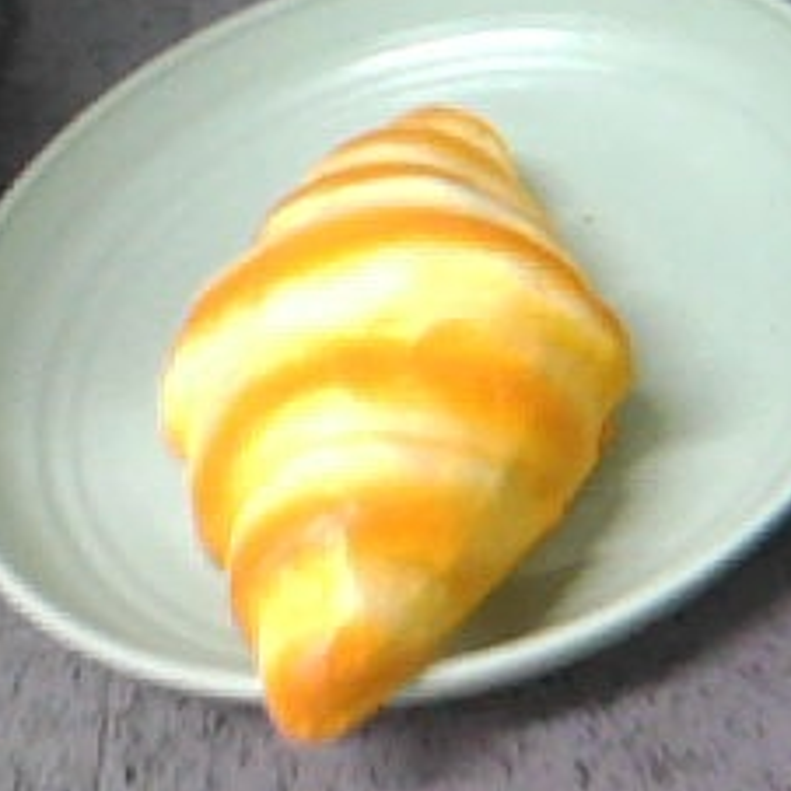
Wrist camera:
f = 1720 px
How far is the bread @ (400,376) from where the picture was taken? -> 27 centimeters
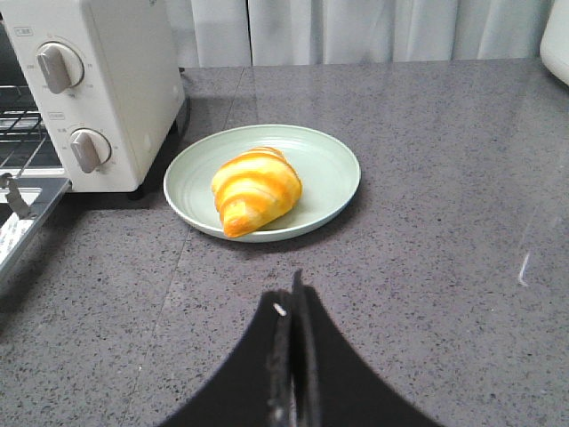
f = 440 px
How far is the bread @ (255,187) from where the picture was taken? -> 37 centimeters
